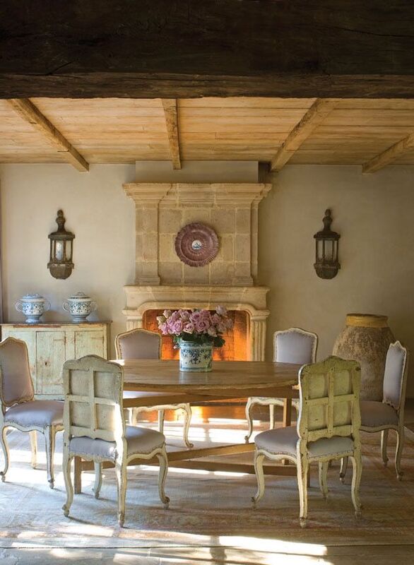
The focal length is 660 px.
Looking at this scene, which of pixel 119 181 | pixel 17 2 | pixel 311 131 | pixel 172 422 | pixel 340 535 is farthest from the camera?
pixel 119 181

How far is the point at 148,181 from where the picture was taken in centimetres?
747

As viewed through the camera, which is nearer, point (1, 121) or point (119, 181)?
point (1, 121)

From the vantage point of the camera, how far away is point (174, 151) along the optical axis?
21.3 feet

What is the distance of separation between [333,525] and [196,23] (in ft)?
9.25

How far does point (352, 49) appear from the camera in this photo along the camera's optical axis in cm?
270

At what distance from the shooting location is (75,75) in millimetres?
2684

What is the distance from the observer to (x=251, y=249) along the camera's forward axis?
294 inches

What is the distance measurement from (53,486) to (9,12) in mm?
3082

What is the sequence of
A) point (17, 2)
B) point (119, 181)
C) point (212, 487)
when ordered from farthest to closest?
point (119, 181)
point (212, 487)
point (17, 2)

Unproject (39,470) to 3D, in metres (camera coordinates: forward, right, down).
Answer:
(4.88, -1.23, 1.38)

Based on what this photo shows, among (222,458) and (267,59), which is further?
(222,458)

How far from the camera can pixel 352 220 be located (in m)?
7.71

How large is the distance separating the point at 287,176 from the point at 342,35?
502cm

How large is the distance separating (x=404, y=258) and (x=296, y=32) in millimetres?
5453

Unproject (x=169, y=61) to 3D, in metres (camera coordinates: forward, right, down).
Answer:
(2.67, -0.15, -0.89)

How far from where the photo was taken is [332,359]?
3.93 meters

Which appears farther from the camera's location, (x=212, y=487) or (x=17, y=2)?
(x=212, y=487)

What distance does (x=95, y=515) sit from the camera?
3.99m

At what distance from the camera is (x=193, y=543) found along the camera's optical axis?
3.59 meters

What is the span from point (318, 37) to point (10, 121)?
11.3 feet

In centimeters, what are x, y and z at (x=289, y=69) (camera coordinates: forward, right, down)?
(270, 33, -86)

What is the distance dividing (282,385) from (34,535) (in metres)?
1.79
